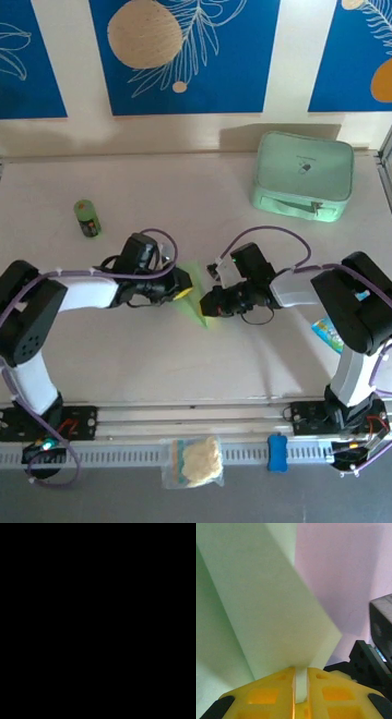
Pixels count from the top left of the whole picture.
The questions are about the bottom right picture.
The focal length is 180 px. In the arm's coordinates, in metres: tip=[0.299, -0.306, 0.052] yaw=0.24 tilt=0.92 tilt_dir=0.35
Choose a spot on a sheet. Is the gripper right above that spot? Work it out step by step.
Sheet: pixel (257, 593)
Where the gripper would land: (297, 674)
Offset right in the image ~ -0.010 m
Offset up in the image ~ 0.046 m
Image right, in the arm's axes = (cos(yaw), sin(yaw)) = (cos(0.24), sin(0.24)) = (0.971, 0.238)
Image up, in the arm's axes = (-sin(yaw), cos(yaw)) = (-0.238, 0.971)
Move = offset right * image right + offset up * image up = -0.010 * (0.971, 0.238) + 0.046 * (-0.238, 0.971) = (-0.021, 0.042) m
Goal = tip + move = (0.299, -0.306) + (-0.021, 0.042) = (0.278, -0.264) m
Length of the move = sqrt((-0.021)**2 + 0.042**2) = 0.047 m
Lined up (within 0.02 m)? 0.047 >= 0.02, so no
